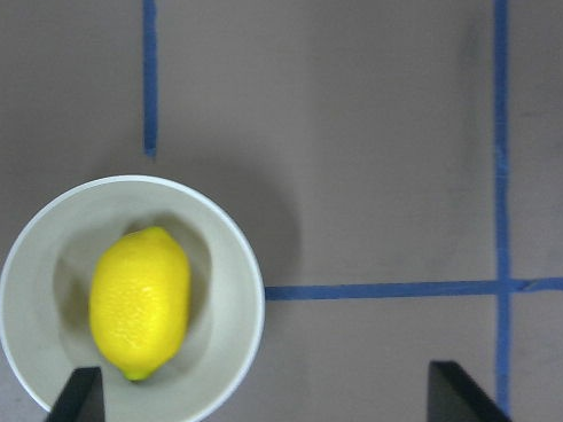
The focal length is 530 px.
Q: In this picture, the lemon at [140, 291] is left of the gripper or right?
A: Left, judging by the image.
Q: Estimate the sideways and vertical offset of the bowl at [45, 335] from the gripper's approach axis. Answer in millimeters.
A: It's 122 mm to the left and 51 mm down.
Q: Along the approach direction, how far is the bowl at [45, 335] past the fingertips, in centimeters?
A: Around 16.4 cm to go.
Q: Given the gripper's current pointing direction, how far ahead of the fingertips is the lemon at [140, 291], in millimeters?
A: 151 mm or so.
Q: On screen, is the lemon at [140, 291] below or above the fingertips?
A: In the image, the lemon at [140, 291] is above the fingertips.
